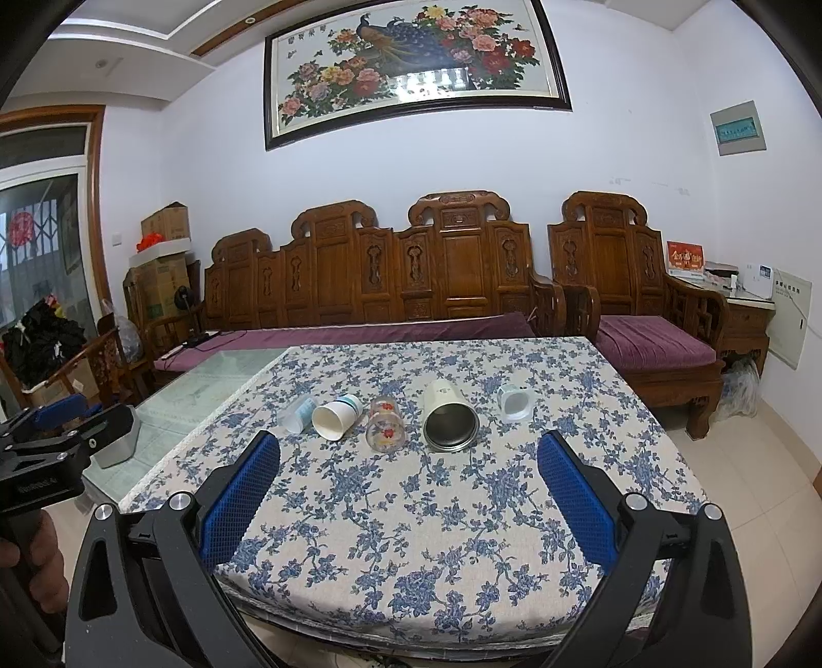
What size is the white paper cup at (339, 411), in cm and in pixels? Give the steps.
True span: about 10.0 cm
Endpoints: (318, 433), (355, 396)
Span in pixels = sqrt((355 - 318)^2 + (433 - 396)^2) = 52 px
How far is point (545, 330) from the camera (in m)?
1.102
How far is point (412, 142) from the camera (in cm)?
144.6
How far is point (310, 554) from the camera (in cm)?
32.1
